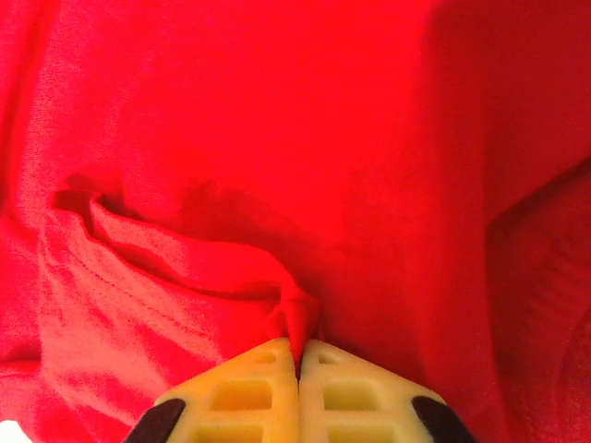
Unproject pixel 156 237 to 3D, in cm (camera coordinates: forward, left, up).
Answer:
(11.2, 4.2, -0.5)

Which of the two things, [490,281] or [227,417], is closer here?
[227,417]

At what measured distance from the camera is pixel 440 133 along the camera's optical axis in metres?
0.084

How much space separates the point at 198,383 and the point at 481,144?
0.080m

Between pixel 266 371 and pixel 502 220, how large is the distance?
65mm

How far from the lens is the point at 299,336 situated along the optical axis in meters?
0.086

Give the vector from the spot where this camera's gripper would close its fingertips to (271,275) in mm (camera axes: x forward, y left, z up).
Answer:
(9, 7, 20)

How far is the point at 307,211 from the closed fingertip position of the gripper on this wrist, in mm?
38

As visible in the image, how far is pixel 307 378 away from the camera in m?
0.070

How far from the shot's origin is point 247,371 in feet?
0.240

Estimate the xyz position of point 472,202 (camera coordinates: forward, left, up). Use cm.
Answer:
(8.5, -4.3, 0.5)

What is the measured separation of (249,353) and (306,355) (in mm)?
13

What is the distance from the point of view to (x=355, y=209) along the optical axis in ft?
0.306

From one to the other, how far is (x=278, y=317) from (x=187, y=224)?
40 millimetres

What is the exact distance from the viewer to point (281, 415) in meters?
0.059

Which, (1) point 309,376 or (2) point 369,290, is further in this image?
(2) point 369,290

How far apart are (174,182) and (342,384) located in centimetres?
7.4

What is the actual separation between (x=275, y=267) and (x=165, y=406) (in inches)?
1.82

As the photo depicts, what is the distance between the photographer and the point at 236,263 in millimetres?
105

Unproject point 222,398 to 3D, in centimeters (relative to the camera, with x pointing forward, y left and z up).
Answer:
(6.9, 1.3, -3.4)

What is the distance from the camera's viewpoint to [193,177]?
10.8 centimetres

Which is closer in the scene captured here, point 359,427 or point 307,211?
point 359,427

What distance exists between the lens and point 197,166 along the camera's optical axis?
0.353 feet
